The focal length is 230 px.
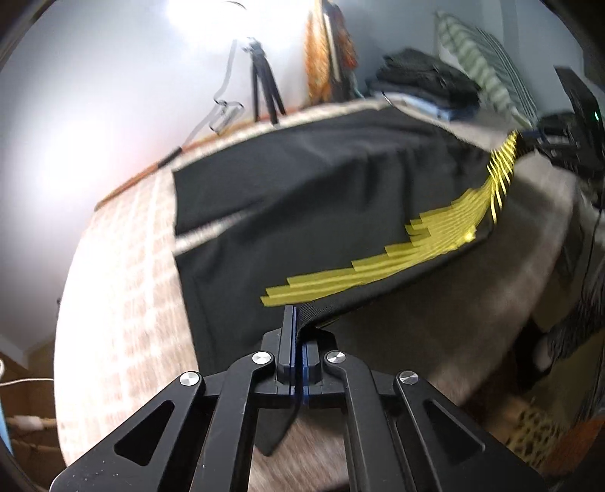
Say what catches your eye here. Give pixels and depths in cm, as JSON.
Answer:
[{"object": "beige checked cover", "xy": [129, 288], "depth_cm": 21.4}]

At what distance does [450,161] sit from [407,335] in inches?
9.57

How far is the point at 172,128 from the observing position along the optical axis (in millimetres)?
445

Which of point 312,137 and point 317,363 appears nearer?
point 317,363

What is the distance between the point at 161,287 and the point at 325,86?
58.1 centimetres

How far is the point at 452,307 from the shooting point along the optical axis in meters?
0.138

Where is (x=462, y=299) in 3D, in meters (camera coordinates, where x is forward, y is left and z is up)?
(0.139, -0.123, -0.036)

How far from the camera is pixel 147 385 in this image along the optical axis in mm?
140

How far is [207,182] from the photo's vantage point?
0.309 meters

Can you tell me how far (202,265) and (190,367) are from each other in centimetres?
9.2

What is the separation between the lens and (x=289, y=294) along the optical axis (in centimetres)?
17.0

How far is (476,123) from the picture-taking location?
393 mm

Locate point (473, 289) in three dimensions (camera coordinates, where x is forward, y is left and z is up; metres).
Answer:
(0.142, -0.137, -0.030)

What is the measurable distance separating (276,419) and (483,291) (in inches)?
6.86

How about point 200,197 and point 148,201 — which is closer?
point 200,197

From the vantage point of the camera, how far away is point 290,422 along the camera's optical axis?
110 millimetres

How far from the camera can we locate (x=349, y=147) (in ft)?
0.998

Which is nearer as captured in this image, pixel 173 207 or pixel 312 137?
pixel 173 207
